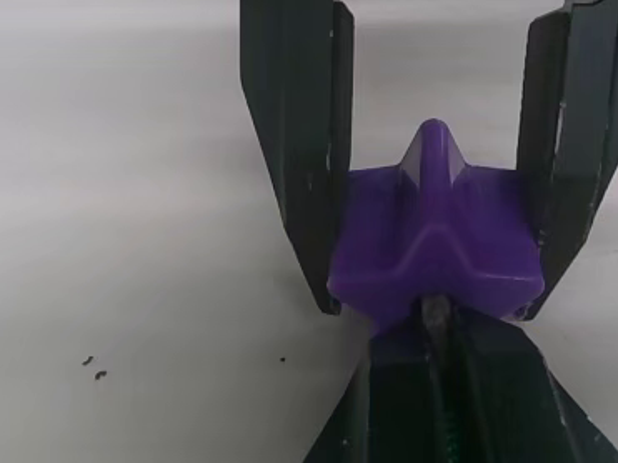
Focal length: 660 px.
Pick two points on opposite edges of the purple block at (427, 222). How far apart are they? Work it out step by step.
Actual span ≈ 2.8 cm
Edges: (343, 232), (523, 212)
Span in pixels = √((523 - 343)² + (232 - 212)²) = 181 px
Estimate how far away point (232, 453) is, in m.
0.100
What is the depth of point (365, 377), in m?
0.077
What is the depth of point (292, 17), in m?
0.090
